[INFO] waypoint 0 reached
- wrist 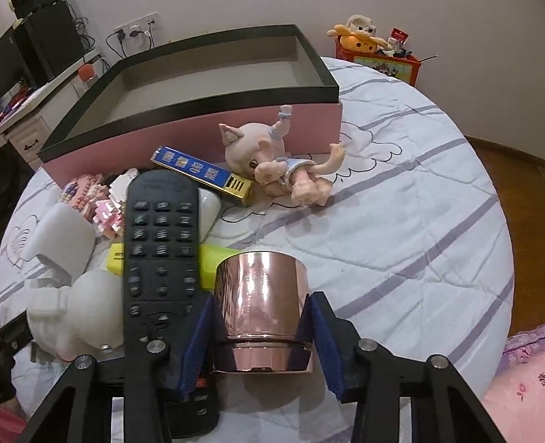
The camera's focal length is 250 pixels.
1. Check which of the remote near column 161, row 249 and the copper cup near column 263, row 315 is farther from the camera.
the remote
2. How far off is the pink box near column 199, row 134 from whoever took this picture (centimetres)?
17.8 cm
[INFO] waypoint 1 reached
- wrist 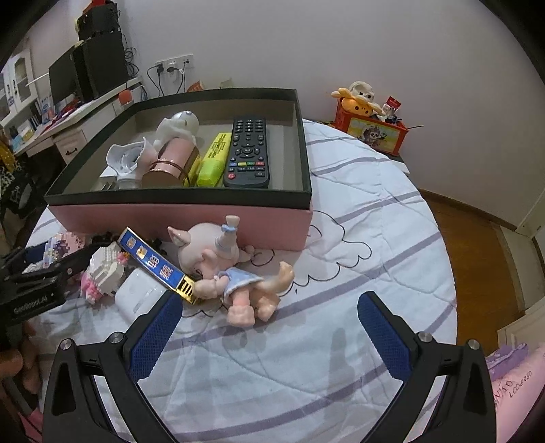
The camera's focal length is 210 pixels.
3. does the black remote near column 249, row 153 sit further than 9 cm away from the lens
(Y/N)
Y
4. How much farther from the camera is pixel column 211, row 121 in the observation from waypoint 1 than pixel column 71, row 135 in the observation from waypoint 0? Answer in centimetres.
7.7 cm
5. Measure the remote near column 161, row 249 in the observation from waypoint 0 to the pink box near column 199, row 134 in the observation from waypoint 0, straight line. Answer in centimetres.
9.6 cm
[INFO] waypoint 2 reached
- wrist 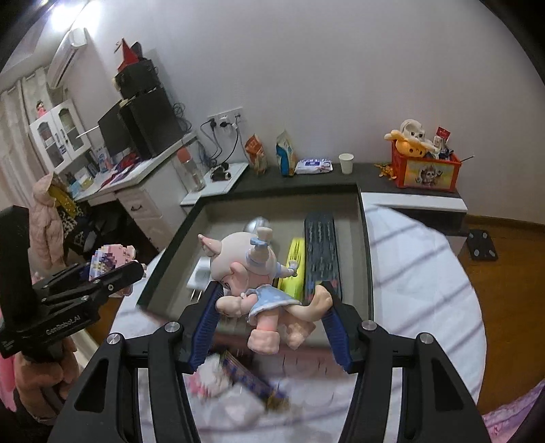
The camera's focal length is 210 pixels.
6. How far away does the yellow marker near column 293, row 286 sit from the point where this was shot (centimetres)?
23.9 cm
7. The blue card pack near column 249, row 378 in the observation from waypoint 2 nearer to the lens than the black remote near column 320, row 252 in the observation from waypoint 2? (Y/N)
Y
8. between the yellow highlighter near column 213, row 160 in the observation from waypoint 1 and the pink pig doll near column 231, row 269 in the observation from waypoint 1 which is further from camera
the yellow highlighter
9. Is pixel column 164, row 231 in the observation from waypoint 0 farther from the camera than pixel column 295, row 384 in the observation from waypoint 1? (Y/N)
Y
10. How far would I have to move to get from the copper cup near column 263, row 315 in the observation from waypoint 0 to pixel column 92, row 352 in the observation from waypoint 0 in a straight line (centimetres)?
11.4 cm
